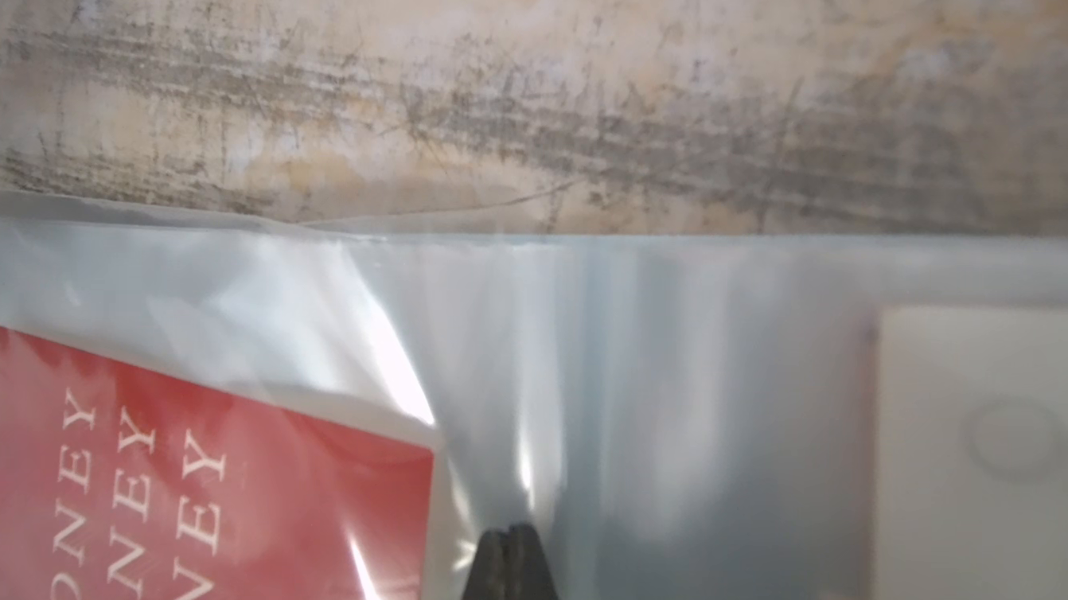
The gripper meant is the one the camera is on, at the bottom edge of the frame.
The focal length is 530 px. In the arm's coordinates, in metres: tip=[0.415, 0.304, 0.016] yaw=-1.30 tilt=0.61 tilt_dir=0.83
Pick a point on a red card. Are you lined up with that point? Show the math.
Red card: pixel (202, 531)
Where the gripper would land if lowered vertically: (522, 549)
Offset right in the image ≈ -0.064 m
Offset up in the image ≈ -0.001 m
Image right, in the arm's axes = (cos(yaw), sin(yaw)) = (cos(-1.30), sin(-1.30)) = (0.267, -0.964)
Image up, in the arm's axes = (-sin(yaw), cos(yaw)) = (0.964, 0.267)
Move = offset right × image right + offset up × image up = -0.064 × (0.267, -0.964) + (-0.001) × (0.964, 0.267) = (-0.018, 0.061) m
Target = tip + move = (0.415, 0.304) + (-0.018, 0.061) = (0.397, 0.365) m
Length of the move = √((-0.018)² + 0.061²) = 0.064 m
Lined up (within 0.02 m)? 0.064 ≥ 0.02, so no
